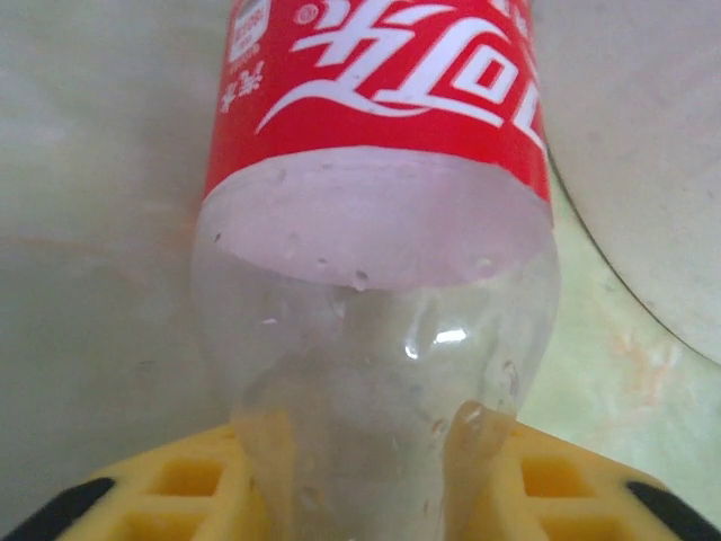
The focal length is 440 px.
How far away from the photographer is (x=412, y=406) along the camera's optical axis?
0.201 ft

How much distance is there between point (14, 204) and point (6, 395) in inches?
1.46

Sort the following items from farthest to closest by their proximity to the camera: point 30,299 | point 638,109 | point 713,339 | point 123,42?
point 713,339 → point 638,109 → point 123,42 → point 30,299

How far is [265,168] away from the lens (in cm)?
7.0

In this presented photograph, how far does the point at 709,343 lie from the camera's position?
154mm

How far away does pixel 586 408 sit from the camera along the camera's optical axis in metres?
0.133

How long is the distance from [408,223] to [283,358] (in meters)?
0.026

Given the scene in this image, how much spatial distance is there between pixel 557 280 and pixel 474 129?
86 millimetres

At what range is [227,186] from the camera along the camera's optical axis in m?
0.074

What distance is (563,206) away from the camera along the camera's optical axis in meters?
0.153

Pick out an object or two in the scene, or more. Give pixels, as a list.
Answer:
- red-labelled clear plastic bottle (372, 271)

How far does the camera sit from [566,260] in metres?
0.147

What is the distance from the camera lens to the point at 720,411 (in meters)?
0.157

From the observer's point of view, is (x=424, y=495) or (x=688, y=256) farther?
(x=688, y=256)

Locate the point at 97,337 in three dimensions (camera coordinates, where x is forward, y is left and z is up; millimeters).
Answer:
(87, 52, -13)

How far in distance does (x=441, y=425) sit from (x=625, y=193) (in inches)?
4.43

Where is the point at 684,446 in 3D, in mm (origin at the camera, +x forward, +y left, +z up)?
(145, -107, -58)
